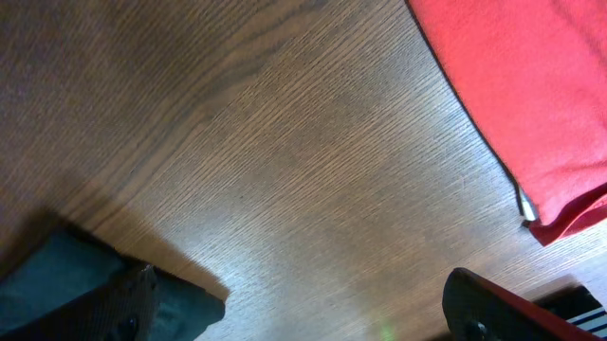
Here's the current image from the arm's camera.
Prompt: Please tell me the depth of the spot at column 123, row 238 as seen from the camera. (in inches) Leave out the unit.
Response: 9.8

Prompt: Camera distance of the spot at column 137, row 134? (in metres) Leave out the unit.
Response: 0.202

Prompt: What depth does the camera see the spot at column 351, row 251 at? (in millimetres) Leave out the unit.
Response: 250

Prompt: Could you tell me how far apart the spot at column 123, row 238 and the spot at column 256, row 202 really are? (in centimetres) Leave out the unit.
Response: 11.8

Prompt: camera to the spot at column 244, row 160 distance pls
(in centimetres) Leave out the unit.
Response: 21.0

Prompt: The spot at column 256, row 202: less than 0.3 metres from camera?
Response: Yes

